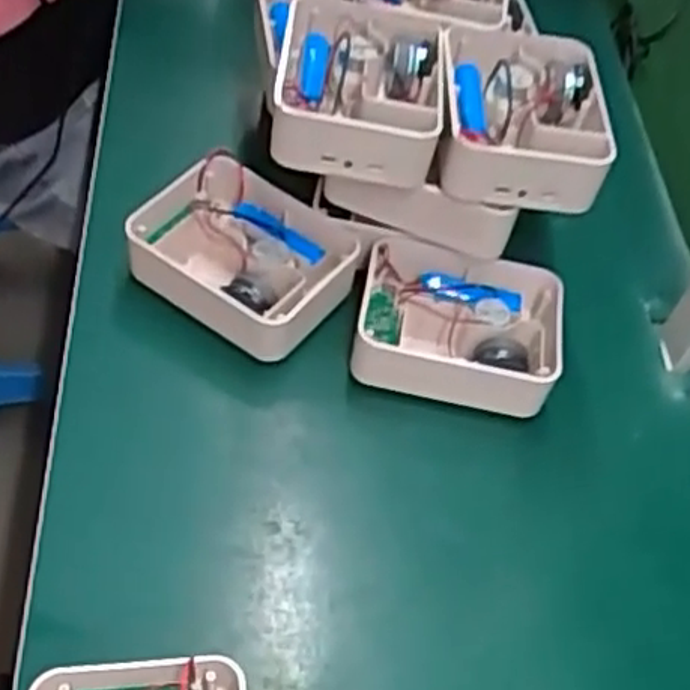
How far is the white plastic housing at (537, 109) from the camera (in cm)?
60.0
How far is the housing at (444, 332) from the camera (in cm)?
61.4
